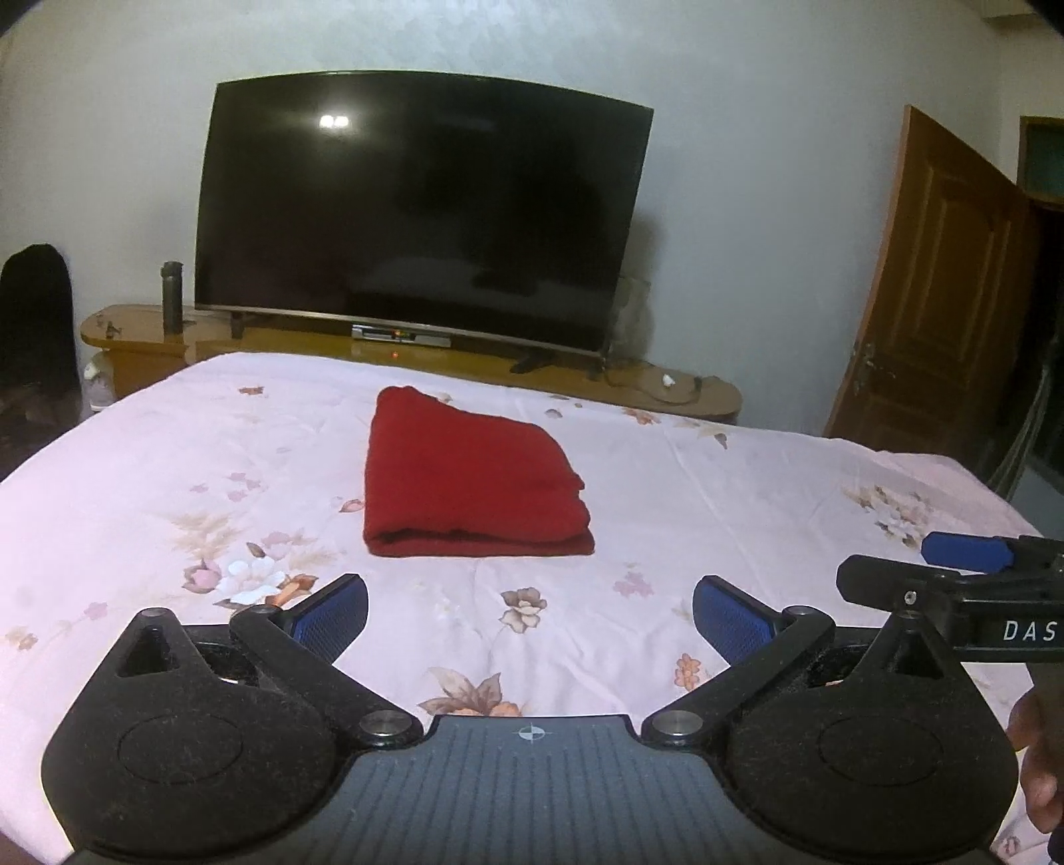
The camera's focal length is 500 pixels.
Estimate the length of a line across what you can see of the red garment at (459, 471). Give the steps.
Physical size ≈ 18.8 cm
Edge pixels: (366, 471), (572, 471)
Size in the image = 572 − 366 = 206 px
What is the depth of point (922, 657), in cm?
6.8
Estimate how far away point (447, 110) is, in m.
0.976
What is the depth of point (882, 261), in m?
1.329
